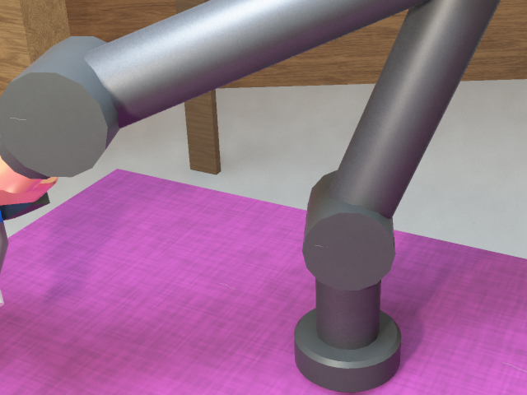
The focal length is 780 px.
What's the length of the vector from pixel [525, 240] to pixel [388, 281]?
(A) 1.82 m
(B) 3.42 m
A
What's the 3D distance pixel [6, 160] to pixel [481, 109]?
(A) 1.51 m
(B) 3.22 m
B
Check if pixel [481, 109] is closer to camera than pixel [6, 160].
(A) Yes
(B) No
B
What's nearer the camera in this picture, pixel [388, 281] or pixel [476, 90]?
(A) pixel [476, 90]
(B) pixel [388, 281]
B
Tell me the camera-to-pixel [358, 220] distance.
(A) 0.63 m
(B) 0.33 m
A
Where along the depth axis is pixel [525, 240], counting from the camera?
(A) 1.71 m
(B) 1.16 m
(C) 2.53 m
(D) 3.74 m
C
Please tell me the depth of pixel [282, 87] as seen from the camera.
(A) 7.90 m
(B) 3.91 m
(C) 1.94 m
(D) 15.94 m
B
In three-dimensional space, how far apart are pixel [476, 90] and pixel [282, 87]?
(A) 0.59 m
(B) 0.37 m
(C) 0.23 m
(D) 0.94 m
D
